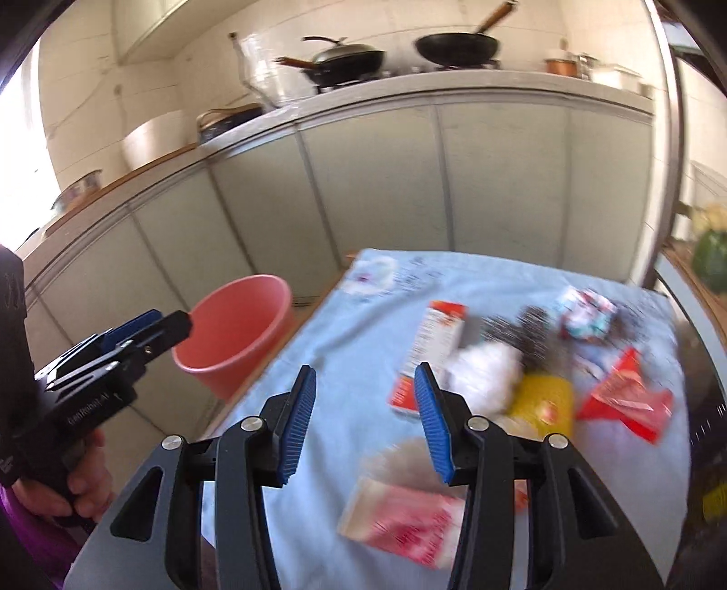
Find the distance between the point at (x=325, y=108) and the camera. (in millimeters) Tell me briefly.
Somewhere near 635mm.
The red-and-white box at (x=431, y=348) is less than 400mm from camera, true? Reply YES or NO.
YES
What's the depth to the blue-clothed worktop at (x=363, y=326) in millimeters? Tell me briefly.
Its depth is about 337mm.
